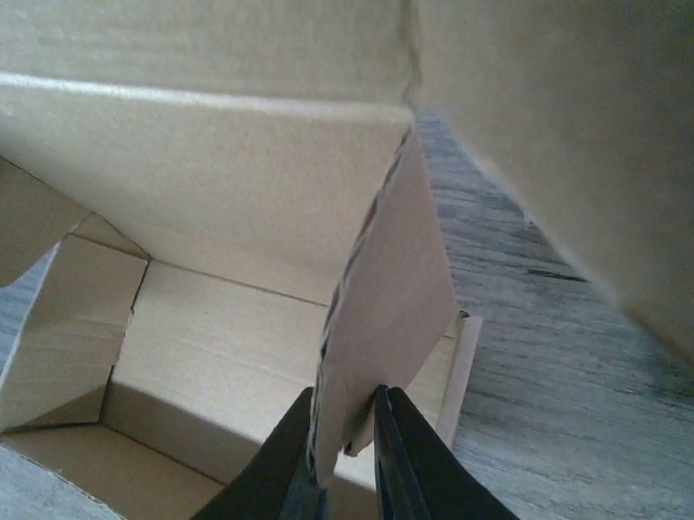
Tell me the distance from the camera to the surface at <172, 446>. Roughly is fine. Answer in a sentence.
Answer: In camera coordinates, the surface at <172, 446> has a depth of 203 mm.
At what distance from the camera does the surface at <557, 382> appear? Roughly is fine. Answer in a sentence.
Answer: The range from the camera to the surface at <557, 382> is 162 mm.
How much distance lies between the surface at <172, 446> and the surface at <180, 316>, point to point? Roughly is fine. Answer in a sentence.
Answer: In the real scene, the surface at <172, 446> and the surface at <180, 316> are separated by 63 mm, point to point.
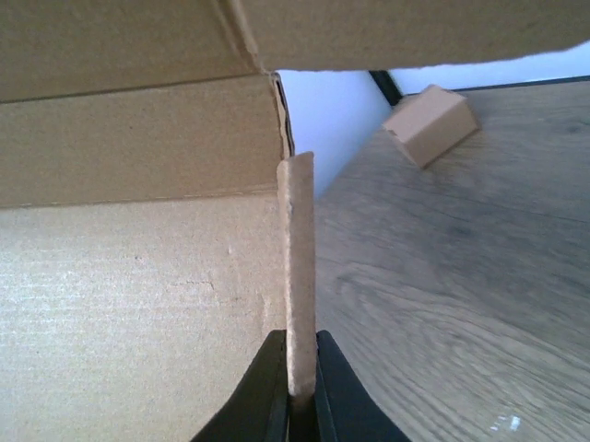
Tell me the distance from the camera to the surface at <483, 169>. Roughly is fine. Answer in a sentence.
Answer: In camera coordinates, the surface at <483, 169> has a depth of 512 mm.
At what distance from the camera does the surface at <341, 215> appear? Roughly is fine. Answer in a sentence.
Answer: The range from the camera to the surface at <341, 215> is 665 mm.
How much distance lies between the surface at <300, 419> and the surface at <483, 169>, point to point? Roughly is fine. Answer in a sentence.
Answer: In the real scene, the surface at <300, 419> and the surface at <483, 169> are separated by 530 mm, point to point.
